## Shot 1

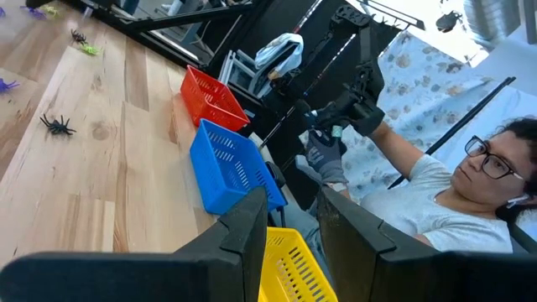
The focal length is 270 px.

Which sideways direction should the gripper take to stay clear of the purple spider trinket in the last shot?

right

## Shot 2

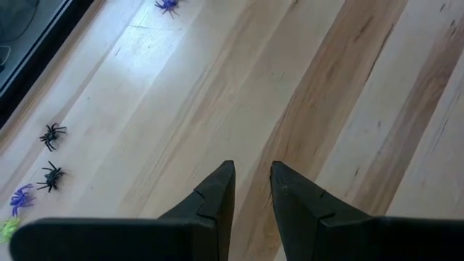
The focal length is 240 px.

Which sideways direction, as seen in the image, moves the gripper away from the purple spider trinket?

right

